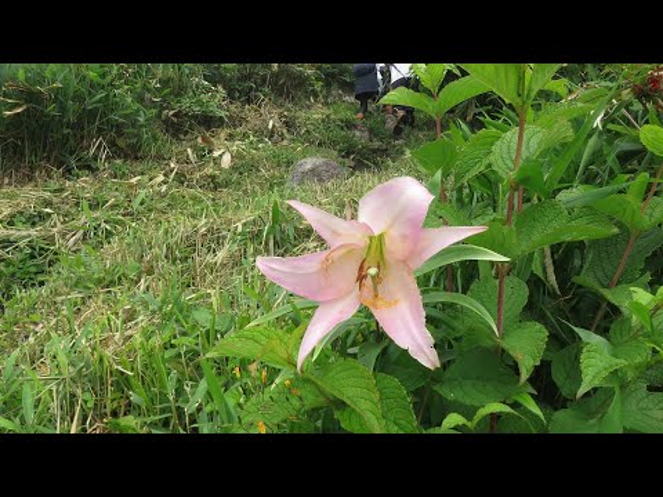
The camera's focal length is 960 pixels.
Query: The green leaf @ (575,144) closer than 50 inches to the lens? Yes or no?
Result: yes
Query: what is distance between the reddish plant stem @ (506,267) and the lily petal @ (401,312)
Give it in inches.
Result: 5.7 inches
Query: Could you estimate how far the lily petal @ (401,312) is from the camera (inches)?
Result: 28.2 inches
